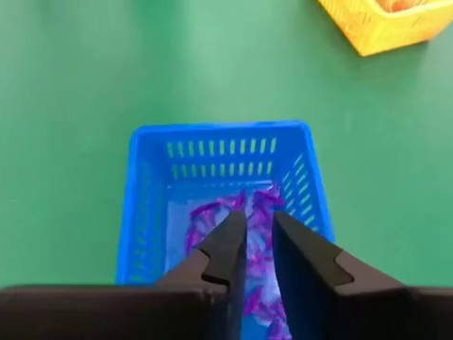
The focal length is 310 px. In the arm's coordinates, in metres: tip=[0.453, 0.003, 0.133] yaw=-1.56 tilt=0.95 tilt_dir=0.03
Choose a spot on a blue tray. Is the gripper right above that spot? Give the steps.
Blue tray: pixel (197, 161)
Spot straight below the gripper: (251, 291)
Offset right in the image: about -0.036 m
Offset up in the image: about 0.080 m
Image right, in the arm's axes = (cos(yaw), sin(yaw)) = (cos(-1.56), sin(-1.56)) = (0.011, -1.000)
Image up, in the arm's axes = (-sin(yaw), cos(yaw)) = (1.000, 0.011)
Move = offset right * image right + offset up * image up = -0.036 * (0.011, -1.000) + 0.080 * (1.000, 0.011) = (0.080, 0.037) m
New position = tip + move = (0.453, 0.003) + (0.080, 0.037) = (0.533, 0.040) m
Distance to move = sqrt(0.080^2 + 0.037^2) = 0.088 m
Lined up (within 0.02 m)? 0.088 >= 0.02, so no
